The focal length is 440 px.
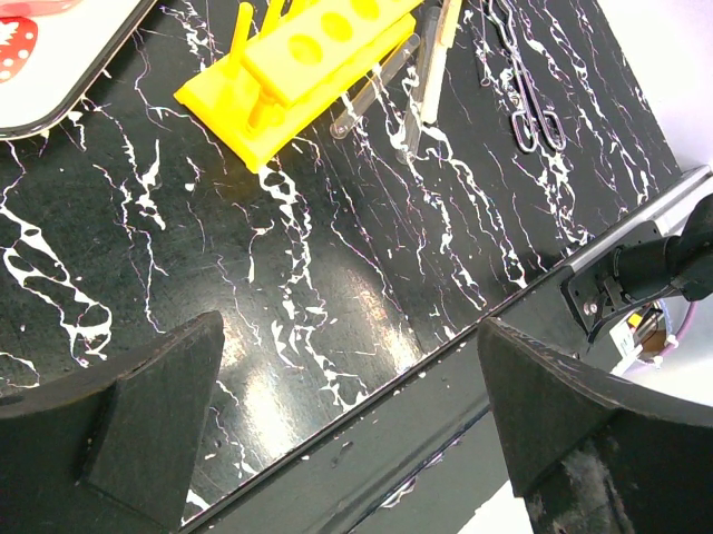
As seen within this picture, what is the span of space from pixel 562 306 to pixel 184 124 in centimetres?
38.5

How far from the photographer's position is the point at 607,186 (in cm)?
52.2

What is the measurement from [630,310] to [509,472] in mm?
425

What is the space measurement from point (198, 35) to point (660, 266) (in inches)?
18.38

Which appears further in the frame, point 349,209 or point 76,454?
point 349,209

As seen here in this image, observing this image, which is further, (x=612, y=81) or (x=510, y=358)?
(x=612, y=81)

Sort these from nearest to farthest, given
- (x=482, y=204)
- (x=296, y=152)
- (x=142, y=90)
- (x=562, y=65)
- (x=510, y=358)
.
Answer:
1. (x=510, y=358)
2. (x=142, y=90)
3. (x=296, y=152)
4. (x=482, y=204)
5. (x=562, y=65)

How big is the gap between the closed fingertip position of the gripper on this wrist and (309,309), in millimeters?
179

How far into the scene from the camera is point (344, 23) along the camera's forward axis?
0.278 m

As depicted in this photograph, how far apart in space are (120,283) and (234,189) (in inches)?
3.96

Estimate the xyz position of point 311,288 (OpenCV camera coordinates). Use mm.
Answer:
(-35, 13, 329)

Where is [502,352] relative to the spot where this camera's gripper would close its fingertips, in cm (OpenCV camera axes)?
(4.4, 0.4, -2.2)

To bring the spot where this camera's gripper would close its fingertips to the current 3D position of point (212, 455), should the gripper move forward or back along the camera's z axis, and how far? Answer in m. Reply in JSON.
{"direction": "forward", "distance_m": 0.127}

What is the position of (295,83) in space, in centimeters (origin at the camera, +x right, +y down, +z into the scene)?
(-3.6, -10.9, 25.2)

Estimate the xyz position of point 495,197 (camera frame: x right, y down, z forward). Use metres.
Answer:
(0.137, -0.074, 0.434)

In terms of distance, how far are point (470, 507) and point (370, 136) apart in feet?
1.053

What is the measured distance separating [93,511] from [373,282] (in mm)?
286

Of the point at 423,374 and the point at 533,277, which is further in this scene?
the point at 533,277

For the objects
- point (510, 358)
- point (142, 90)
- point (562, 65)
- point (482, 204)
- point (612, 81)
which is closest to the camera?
point (510, 358)

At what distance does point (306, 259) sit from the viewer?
332mm

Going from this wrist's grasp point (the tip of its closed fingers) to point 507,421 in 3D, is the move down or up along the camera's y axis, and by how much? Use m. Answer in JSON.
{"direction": "down", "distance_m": 0.023}

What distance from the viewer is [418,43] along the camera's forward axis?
0.429 metres

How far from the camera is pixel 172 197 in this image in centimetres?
29.7

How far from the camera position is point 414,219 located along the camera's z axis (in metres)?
0.384

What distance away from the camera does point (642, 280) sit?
0.443 meters

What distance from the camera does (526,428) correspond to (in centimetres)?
10.9

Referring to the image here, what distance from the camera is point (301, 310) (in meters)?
0.322
